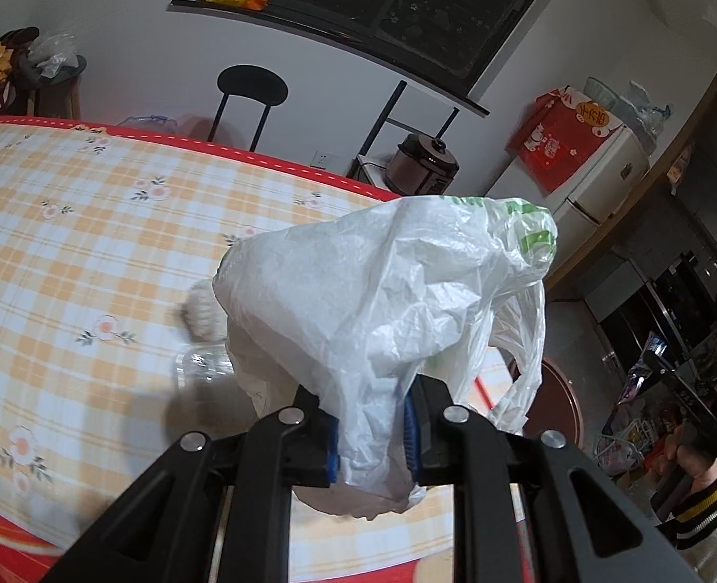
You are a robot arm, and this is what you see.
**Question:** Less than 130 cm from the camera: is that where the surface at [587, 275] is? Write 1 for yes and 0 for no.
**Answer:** 0

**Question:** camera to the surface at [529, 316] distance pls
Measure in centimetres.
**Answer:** It's roughly 14.5 cm from the lens.

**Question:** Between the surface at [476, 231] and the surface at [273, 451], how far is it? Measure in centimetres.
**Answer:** The distance is about 9.1 cm.

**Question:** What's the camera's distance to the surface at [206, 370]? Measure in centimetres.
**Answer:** 28.6 cm.

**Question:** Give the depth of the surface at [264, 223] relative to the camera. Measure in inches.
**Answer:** I'd estimate 17.6 in.

